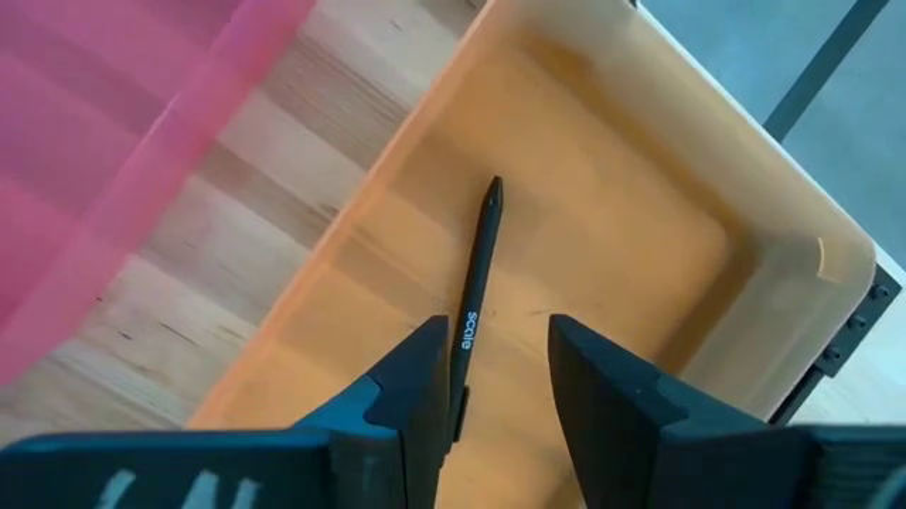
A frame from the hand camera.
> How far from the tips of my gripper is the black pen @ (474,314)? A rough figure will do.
Approximately 12 centimetres.
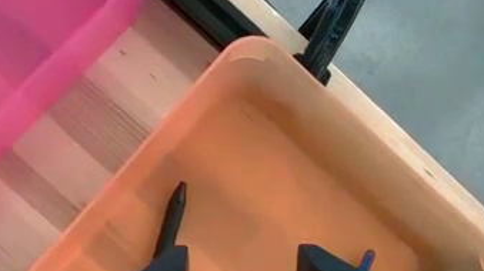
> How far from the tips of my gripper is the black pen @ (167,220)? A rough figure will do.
Approximately 16 centimetres.
